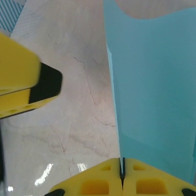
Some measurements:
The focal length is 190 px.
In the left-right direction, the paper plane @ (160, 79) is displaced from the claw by 2.8 centimetres right.
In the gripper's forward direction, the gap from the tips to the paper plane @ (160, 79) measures 6.4 centimetres.
